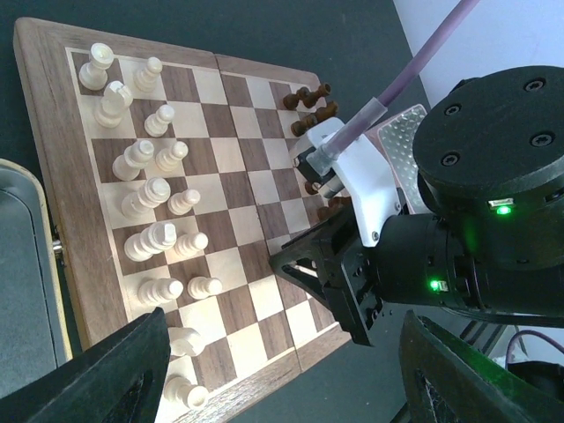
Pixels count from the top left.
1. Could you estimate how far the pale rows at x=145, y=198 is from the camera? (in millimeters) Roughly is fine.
200
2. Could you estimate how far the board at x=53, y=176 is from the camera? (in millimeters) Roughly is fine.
204
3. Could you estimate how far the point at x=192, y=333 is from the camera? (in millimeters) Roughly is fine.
198
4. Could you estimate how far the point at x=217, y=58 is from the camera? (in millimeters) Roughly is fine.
308
